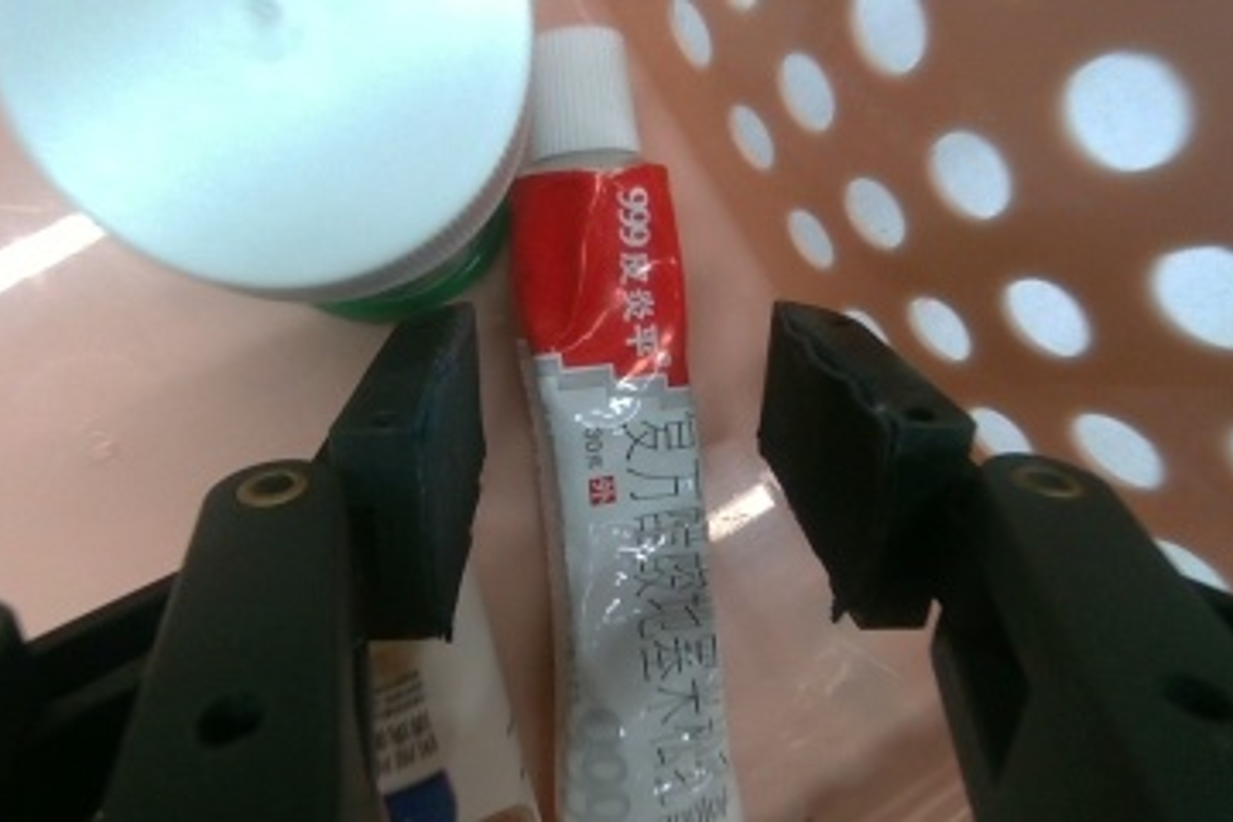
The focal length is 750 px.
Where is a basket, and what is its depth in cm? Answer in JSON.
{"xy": [1060, 207], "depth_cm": 6.0}
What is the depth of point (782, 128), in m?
0.088
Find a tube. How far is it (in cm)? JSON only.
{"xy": [621, 515], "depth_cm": 10.0}
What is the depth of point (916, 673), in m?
0.127
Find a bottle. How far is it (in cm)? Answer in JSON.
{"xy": [262, 131], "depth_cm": 5.6}
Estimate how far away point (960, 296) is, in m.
0.078
